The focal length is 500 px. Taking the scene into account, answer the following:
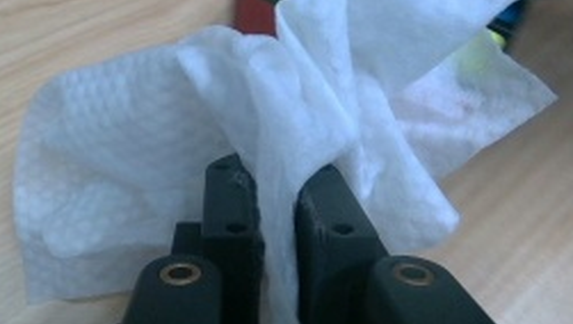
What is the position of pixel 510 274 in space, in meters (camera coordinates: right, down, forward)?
(0.061, 0.031, 0.144)

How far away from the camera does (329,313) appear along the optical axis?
0.08 meters

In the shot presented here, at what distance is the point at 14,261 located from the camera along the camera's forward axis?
0.12 m

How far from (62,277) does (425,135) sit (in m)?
0.09

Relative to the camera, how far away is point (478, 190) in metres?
0.15

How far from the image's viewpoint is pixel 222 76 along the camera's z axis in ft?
0.28

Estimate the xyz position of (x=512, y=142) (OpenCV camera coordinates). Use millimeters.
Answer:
(69, -6, 165)

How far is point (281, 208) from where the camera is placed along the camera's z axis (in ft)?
0.27

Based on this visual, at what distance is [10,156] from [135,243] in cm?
6.1

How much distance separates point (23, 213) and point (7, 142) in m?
0.04

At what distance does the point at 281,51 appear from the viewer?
8.3cm

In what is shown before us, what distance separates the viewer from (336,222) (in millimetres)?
77

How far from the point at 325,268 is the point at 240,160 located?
28mm

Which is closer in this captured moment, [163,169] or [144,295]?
[144,295]

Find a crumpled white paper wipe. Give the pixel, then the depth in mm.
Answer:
(218,147), 96 mm

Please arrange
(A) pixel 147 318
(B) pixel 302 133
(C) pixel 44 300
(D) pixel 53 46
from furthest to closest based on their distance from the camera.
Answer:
(D) pixel 53 46, (C) pixel 44 300, (B) pixel 302 133, (A) pixel 147 318

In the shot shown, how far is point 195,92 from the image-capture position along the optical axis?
0.297 feet

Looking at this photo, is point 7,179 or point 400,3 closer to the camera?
point 400,3
